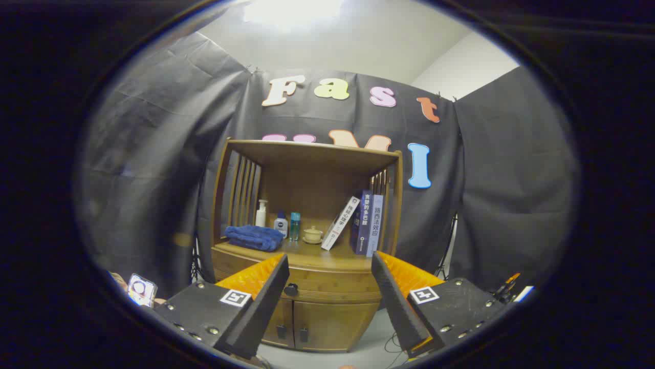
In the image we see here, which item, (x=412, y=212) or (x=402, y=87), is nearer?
(x=412, y=212)

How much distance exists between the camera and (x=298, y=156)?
575 millimetres

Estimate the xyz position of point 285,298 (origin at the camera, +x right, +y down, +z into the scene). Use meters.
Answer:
(-0.134, 0.352, 0.375)

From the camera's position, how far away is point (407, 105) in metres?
0.942

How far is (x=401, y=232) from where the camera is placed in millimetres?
823

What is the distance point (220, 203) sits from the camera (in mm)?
452

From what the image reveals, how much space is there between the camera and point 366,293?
0.393m

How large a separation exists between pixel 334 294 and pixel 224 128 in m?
1.139

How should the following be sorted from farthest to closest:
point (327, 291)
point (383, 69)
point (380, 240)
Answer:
1. point (383, 69)
2. point (380, 240)
3. point (327, 291)

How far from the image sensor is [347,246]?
684mm

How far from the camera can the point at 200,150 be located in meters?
0.703

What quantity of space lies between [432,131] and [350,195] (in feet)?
2.502

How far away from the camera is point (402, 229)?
82.5cm

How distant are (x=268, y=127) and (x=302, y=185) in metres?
0.483

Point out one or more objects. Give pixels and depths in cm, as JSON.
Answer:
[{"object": "white pump bottle", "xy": [261, 213], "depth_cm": 68.9}, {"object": "countertop", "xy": [327, 259], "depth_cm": 49.9}, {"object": "small white-and-blue bottle", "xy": [280, 223], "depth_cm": 69.3}, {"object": "small dark knob", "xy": [290, 289], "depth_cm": 34.5}, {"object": "pale lidded cup", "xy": [312, 235], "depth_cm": 65.7}, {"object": "soft blue towel", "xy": [254, 237], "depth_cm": 47.6}]

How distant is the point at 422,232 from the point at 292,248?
0.714 meters

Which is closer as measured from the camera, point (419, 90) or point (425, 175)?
point (425, 175)

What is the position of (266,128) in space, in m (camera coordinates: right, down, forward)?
(-0.398, -0.436, 0.889)
